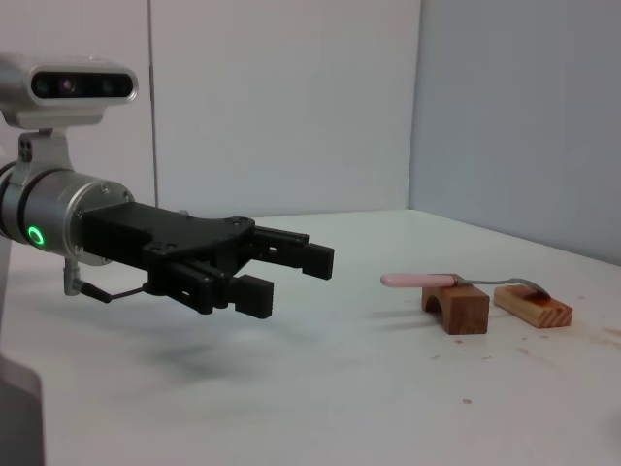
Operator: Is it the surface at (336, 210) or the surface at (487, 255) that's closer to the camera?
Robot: The surface at (487, 255) is closest.
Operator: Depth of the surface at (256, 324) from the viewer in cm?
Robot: 44.7 cm, roughly.
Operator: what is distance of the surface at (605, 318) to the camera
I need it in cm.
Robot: Looks like 48.5 cm.
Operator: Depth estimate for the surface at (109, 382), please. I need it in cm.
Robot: 34.8 cm, roughly.
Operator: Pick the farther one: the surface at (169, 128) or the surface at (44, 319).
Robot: The surface at (169, 128) lies farther out.
